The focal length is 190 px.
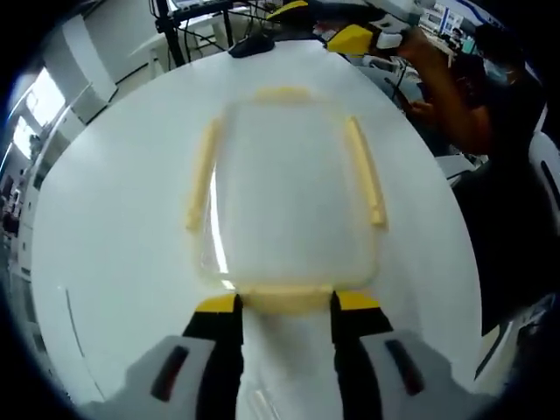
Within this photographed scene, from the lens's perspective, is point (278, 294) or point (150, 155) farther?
point (150, 155)

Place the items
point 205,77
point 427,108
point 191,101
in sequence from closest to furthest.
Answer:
point 191,101, point 205,77, point 427,108

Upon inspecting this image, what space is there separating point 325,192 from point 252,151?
7.7 centimetres

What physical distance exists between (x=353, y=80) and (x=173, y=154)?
10.73 inches

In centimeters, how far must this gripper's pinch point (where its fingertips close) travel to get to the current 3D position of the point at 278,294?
1.1

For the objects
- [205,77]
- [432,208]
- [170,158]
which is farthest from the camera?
[205,77]

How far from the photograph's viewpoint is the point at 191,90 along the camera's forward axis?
0.223m

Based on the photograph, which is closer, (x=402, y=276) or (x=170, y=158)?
(x=402, y=276)

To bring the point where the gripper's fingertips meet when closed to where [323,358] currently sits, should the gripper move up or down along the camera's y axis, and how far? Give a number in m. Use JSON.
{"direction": "down", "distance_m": 0.061}

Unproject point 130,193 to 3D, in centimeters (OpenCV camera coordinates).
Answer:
(-17.6, -1.7, 15.7)

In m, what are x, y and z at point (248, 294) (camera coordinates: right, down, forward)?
(-0.025, 0.062, 0.121)

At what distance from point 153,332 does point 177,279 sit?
64 mm

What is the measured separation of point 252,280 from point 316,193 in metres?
0.084

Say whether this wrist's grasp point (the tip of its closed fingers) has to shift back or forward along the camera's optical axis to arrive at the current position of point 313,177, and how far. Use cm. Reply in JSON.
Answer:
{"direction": "forward", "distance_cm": 3.0}

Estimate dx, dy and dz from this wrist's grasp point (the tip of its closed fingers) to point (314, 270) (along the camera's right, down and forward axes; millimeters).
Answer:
(25, -5, 2)

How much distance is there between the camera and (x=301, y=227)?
139 millimetres

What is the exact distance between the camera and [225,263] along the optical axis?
130 millimetres

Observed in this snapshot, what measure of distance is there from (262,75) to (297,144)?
0.157m

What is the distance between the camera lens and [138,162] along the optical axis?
17.3 centimetres

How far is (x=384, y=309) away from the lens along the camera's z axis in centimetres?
11.3

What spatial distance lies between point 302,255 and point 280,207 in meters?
0.041

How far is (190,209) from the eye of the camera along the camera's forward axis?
139 mm

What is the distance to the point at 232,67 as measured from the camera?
243mm

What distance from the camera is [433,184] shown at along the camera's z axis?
0.151 meters

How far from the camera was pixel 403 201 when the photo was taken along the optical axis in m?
0.145

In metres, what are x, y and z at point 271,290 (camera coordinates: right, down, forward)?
(-0.009, 0.058, 0.122)

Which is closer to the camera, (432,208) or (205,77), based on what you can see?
(432,208)
